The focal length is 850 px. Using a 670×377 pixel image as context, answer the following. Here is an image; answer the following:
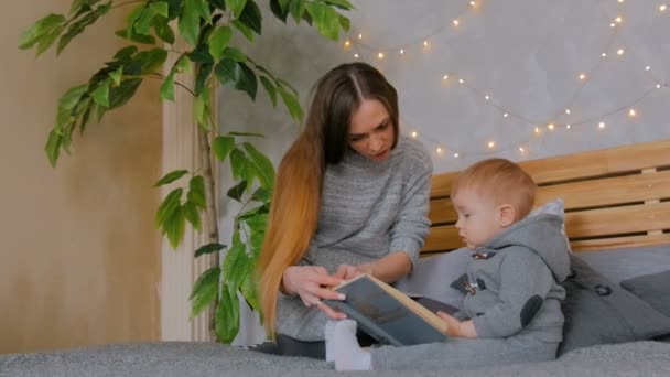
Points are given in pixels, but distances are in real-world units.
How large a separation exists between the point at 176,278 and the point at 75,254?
37 centimetres

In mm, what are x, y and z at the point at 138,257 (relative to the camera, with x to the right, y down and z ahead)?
(-663, 232, 2871)

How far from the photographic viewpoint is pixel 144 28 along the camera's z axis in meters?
2.31

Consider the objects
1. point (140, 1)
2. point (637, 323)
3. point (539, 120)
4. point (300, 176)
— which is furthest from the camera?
point (140, 1)

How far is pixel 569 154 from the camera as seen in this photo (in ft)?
7.23

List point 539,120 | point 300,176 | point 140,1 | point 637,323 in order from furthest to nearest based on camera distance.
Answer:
point 140,1, point 539,120, point 300,176, point 637,323

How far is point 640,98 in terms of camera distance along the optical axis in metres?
2.16

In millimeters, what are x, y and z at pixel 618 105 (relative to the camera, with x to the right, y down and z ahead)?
(731, -214, 2193)

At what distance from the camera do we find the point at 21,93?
2443 mm

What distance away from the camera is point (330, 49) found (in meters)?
2.77

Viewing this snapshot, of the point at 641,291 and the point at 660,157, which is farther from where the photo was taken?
the point at 660,157

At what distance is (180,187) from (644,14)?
1.42 metres

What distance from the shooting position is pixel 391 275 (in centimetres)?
179

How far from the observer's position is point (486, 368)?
122cm

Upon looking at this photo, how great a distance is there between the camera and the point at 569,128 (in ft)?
7.45

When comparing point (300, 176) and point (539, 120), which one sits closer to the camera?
point (300, 176)

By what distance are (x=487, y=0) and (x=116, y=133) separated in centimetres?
127

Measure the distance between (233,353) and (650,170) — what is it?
42.7 inches

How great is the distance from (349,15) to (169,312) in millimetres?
1151

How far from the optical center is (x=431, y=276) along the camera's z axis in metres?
1.88

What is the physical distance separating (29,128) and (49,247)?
1.16 ft

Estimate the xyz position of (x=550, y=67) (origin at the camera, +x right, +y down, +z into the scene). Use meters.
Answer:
(0.58, -0.33, 2.31)

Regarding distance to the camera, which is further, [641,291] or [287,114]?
[287,114]
